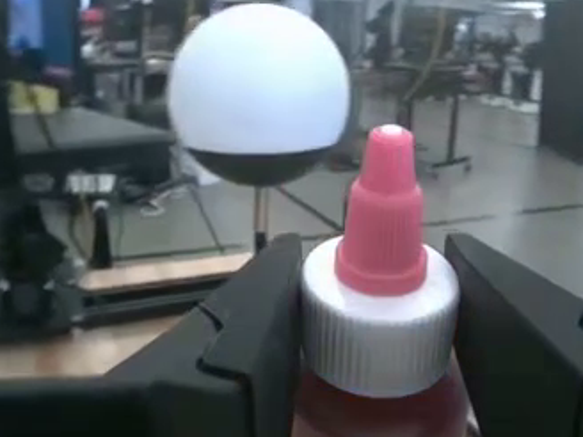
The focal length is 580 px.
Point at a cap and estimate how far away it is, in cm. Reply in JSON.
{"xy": [377, 278], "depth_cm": 8.8}
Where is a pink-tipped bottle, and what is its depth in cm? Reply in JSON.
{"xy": [381, 395], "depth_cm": 8.8}
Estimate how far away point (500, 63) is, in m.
5.60
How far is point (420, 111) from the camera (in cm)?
558.0
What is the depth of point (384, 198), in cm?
8.9
